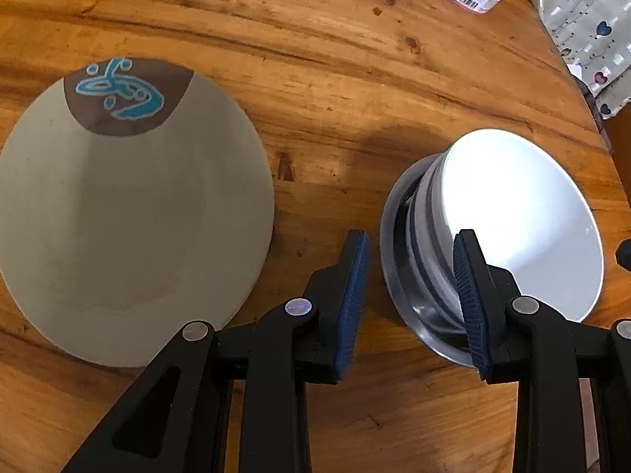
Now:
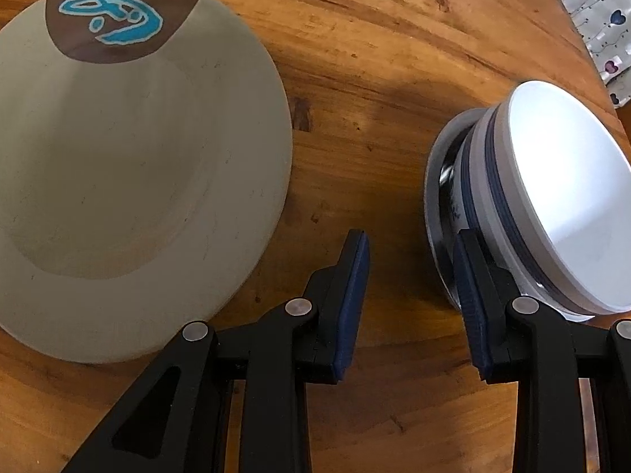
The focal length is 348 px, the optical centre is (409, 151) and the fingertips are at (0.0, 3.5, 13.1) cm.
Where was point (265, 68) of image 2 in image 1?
[249, 137]
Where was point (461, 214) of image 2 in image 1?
[410, 249]
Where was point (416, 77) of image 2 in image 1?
[387, 123]
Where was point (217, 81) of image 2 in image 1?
[212, 148]
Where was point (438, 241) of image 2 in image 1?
[392, 276]
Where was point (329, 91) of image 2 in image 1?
[308, 144]
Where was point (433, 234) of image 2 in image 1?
[388, 270]
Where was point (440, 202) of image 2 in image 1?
[395, 242]
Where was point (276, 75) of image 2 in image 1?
[258, 142]
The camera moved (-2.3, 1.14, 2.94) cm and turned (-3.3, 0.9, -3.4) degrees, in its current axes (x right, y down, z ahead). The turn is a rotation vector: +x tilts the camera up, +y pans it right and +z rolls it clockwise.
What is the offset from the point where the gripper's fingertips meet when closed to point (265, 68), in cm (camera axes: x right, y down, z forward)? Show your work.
In image 1: (249, 137)
Lens distortion: too large to triangulate
Depth ≈ 12.4 cm
Right of the camera ≈ -5.6 cm
Down from the camera ≈ -3.2 cm
Offset = (right, down, depth) - fingertips = (-5.6, -3.2, 12.4) - (0.0, 3.5, 13.1) = (-5.6, -6.7, -0.7) cm
Between the fingers? no
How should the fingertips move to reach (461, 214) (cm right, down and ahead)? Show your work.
In image 1: (410, 249)
Lens distortion: small
Corrected for the turn = (410, 249) rotated by (3.3, -0.9, 3.4) degrees = (399, 227)
Shift in x = 399 - 461 = -62 px
Pixels from centre = 399 - 409 = -10 px
Depth = (focal length × move right - pixels from centre × move ahead) / shift = (348 × (-2.3) - (-10) × 2.94) / (-62) = (-800.4 - (-29.4)) / (-62) = -771 / (-62) = 12.4 cm
Right of the camera = (x - centre x) × depth / focal length = (461 - 409) × 12.4 / 348 = 1.9 cm
Down from the camera = (y - centre y) × depth / focal length = (214 - 151) × 12.4 / 348 = 2.2 cm
Offset = (right, down, depth) - fingertips = (1.9, 2.2, 12.4) - (0.0, 3.5, 13.1) = (1.9, -1.3, -0.7) cm
Between the fingers? maybe
